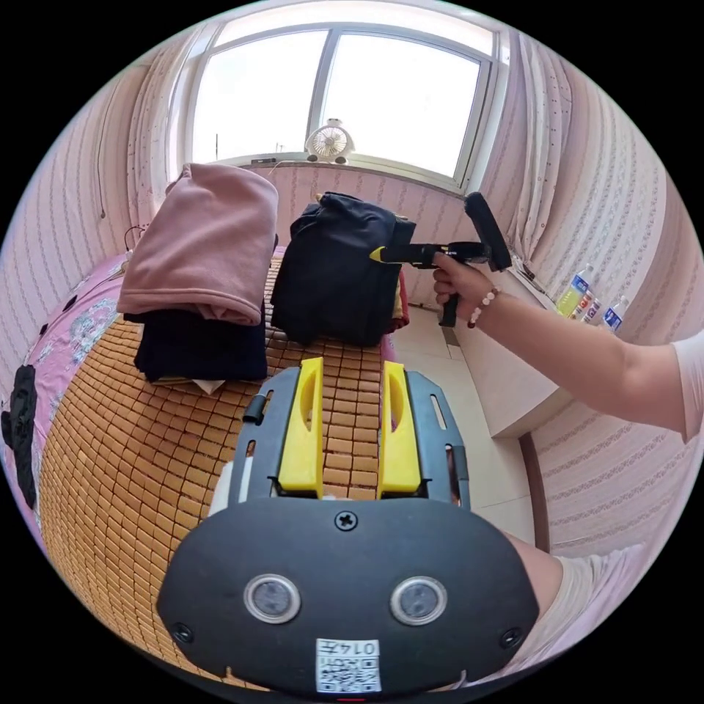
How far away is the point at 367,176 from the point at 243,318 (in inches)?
59.79

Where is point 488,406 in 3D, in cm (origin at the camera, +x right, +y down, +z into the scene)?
(94.2, 32.8, 124.6)

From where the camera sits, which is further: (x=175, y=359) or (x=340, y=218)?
(x=340, y=218)

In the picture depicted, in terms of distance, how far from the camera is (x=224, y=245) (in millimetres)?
307

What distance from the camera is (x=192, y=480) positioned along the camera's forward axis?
0.855 feet

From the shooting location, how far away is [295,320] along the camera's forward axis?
475mm

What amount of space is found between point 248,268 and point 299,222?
0.177m

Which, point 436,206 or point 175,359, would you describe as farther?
point 436,206

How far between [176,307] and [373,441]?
0.441 meters

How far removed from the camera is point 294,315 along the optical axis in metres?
0.470

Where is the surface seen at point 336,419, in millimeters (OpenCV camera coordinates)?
(-34, 118, 400)

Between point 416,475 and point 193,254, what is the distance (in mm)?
422

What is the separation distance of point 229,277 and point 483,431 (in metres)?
1.525

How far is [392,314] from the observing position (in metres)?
0.480

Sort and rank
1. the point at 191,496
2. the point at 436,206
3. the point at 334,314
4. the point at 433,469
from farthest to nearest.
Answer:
the point at 436,206
the point at 334,314
the point at 191,496
the point at 433,469

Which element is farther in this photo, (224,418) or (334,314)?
(334,314)

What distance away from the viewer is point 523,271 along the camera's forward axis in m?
1.037

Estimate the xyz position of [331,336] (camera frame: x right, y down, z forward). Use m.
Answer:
(-0.060, -0.060, 0.528)

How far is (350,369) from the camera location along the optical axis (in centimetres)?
49.0

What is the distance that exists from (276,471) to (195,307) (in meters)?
0.365

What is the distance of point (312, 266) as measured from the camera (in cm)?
42.4

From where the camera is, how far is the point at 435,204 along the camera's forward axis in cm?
125.5

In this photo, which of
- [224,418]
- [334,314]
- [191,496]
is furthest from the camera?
[334,314]
